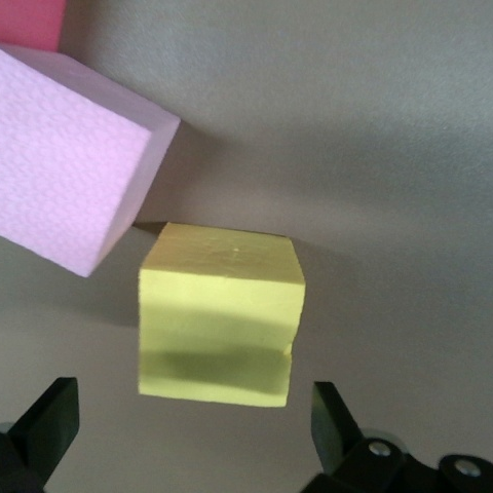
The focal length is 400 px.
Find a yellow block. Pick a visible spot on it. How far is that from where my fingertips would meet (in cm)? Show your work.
Where the fingertips would meet: at (195, 401), depth: about 16.4 cm
Yellow block: at (223, 290), depth: about 14.9 cm
Ahead = object depth - fingertip depth = 14.9 - 16.4 = -1.5 cm
Right of the fingertips: about 1.1 cm
Down from the fingertips: about -4.8 cm
Distance = sqrt(ahead^2 + right^2 + down^2) = sqrt((-1.5)^2 + 1.1^2 + (-4.8)^2) = 5.1 cm
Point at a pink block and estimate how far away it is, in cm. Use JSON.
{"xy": [57, 151], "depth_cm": 13.2}
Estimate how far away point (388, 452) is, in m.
0.102
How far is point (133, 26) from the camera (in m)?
0.173
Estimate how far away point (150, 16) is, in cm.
17.2
